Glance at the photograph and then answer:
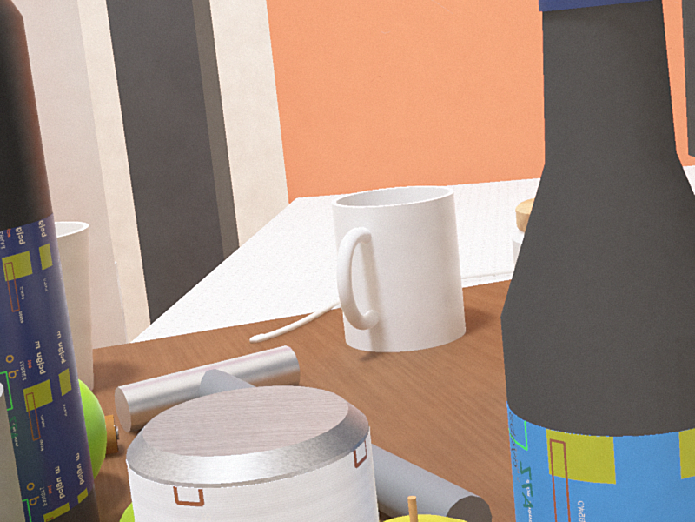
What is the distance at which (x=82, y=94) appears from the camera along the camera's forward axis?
158.5cm

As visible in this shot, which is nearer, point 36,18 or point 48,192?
point 48,192

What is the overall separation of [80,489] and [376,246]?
1.123 feet

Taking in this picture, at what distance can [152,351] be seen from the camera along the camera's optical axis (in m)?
0.848

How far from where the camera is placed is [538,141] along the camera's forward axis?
5.013ft

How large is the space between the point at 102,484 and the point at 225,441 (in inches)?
14.85

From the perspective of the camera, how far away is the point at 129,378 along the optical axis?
782 mm

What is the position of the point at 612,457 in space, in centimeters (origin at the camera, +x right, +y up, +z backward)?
(6.2, -4.6, -27.3)

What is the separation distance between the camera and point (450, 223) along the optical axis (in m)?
0.783

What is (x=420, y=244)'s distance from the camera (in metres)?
0.768

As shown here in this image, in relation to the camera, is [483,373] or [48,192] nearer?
[48,192]

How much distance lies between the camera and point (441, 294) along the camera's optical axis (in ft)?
2.561

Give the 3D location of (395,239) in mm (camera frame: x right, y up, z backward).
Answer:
(32, 14, -764)

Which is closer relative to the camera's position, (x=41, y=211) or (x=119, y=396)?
(x=41, y=211)

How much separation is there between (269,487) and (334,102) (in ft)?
4.430

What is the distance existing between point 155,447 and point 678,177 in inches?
5.43

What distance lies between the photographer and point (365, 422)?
0.827ft
